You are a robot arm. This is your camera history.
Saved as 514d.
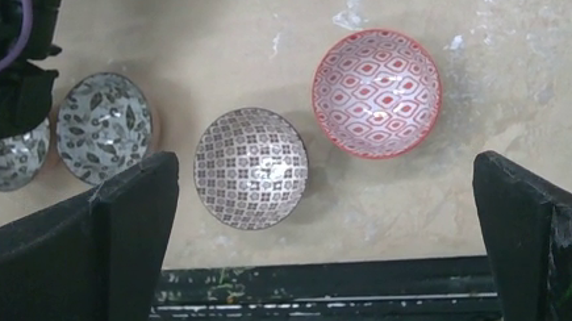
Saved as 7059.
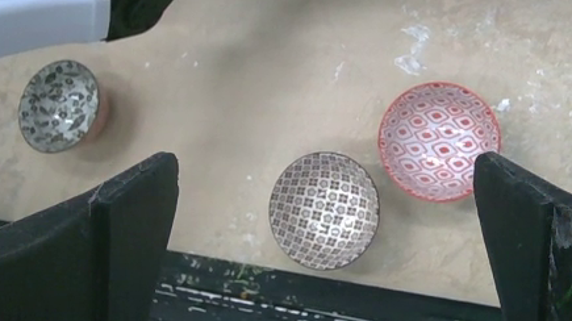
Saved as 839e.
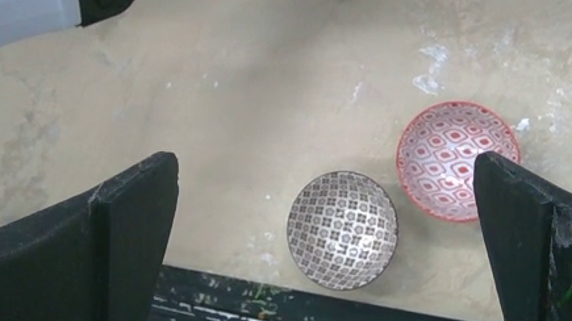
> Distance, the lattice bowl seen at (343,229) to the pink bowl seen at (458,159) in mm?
137
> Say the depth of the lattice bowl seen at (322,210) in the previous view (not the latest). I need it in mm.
531
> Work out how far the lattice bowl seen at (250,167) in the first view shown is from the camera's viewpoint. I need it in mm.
532
